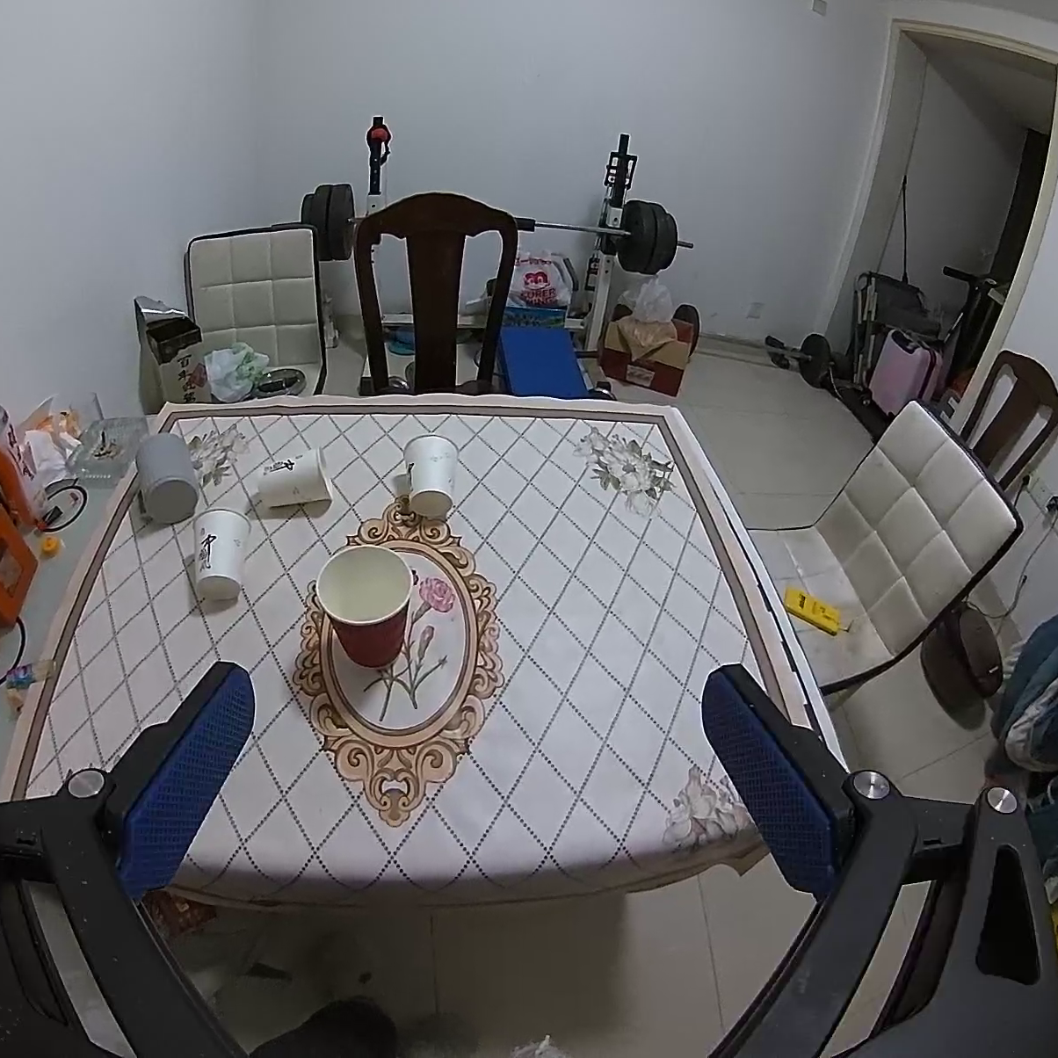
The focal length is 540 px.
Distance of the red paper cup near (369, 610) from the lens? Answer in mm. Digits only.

458

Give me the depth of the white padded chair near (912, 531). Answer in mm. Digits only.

851

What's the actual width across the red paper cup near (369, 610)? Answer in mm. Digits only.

83

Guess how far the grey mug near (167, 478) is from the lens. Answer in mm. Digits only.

603

